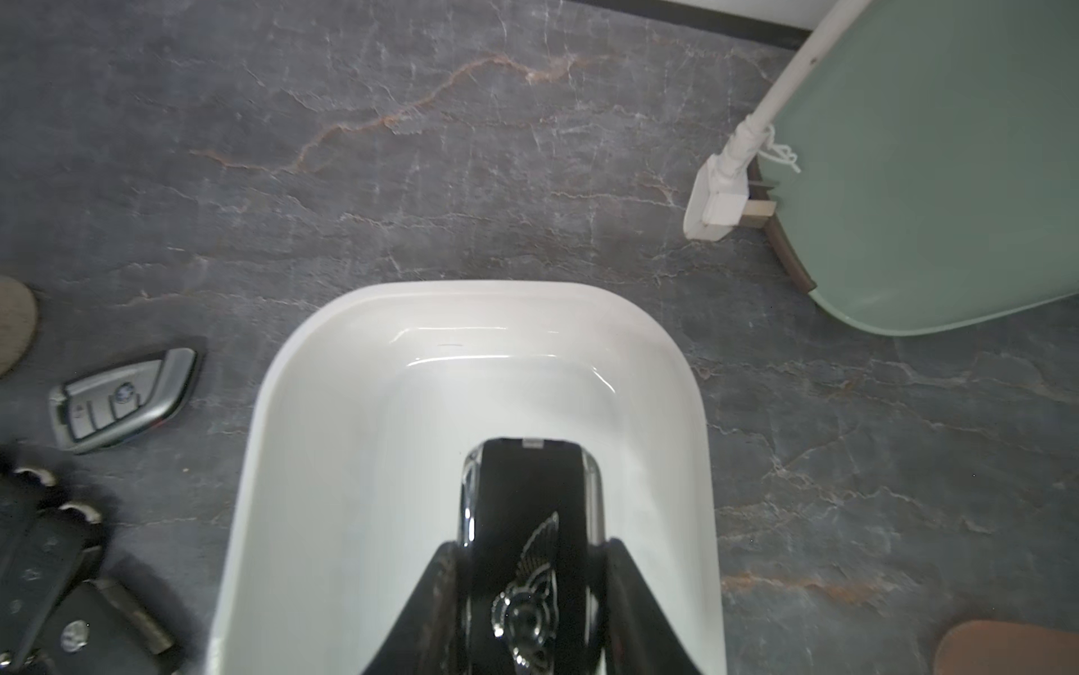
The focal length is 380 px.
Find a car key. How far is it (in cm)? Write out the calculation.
Location: (107, 406)
Edges: (116, 366), (138, 432)
Apparent size = √((138 - 116)² + (432 - 366)²) = 70 px
Actual size ≈ 3.7 cm
Depth = focal length × actual size / apparent size = 380 × 3.7 / 70 = 20.1 cm
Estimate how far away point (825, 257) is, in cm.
16.7
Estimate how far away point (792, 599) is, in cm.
17.3
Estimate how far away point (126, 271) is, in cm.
23.5
